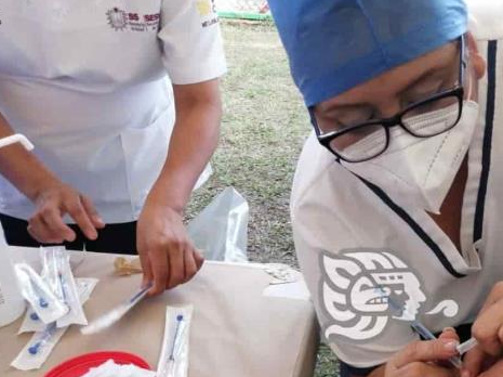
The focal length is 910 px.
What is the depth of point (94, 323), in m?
0.911
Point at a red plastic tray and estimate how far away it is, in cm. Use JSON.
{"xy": [75, 372], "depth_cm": 84.7}
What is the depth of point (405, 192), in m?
0.891
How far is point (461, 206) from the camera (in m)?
0.939
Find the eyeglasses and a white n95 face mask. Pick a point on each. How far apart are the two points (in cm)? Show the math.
Eyeglasses: pixel (408, 119), depth ~ 83.8 cm
White n95 face mask: pixel (420, 159), depth ~ 86.8 cm
Difference across the image ~ 3.5 cm
Depth difference = 86.8 - 83.8 = 3.0 cm
Total distance = sqrt(difference across the image**2 + depth difference**2) = sqrt(3.5**2 + 3.0**2) = 4.6 cm
